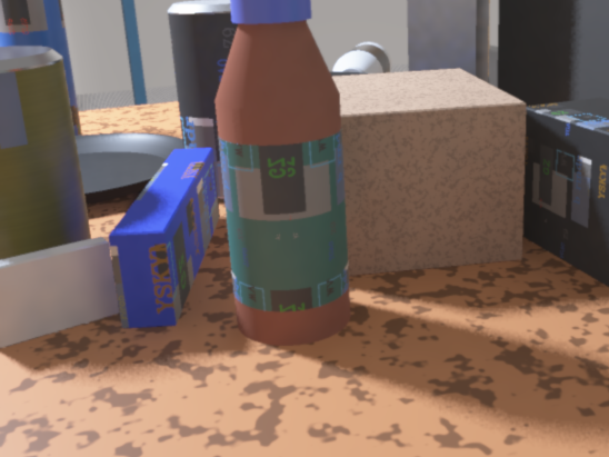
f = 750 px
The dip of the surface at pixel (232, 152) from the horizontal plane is 90°.
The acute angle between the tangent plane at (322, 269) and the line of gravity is 0°.
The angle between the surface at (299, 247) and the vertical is 0°.
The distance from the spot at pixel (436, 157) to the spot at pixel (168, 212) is 4.8 in.
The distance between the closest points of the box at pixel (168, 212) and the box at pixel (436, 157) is 1.8 in.
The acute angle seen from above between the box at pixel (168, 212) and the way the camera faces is 3°.
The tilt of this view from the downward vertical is 70°.
